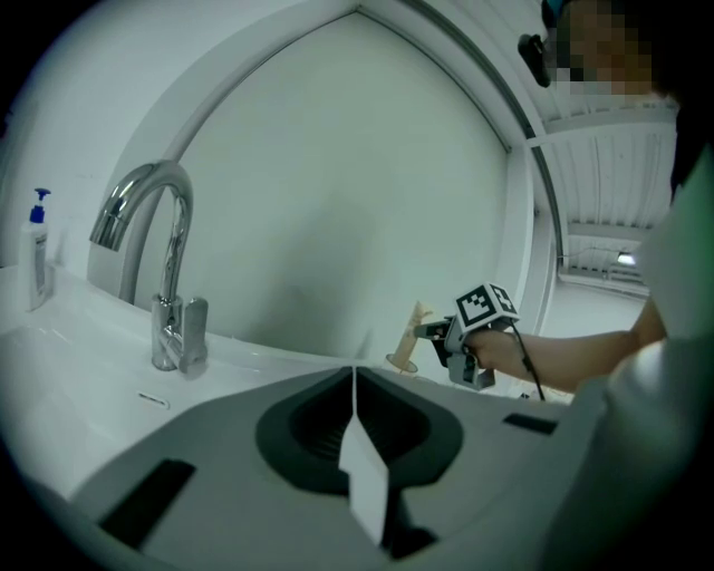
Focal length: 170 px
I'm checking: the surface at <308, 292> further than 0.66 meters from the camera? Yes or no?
No.

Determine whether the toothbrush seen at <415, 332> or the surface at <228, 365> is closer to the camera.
The surface at <228, 365>.

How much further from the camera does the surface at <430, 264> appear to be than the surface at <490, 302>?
0.420 meters.

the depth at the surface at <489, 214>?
0.807 meters.

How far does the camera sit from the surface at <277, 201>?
0.370 meters.

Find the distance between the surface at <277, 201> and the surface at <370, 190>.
0.274 meters.

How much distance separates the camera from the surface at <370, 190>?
0.472 meters.

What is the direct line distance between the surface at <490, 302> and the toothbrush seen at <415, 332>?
0.169 meters.

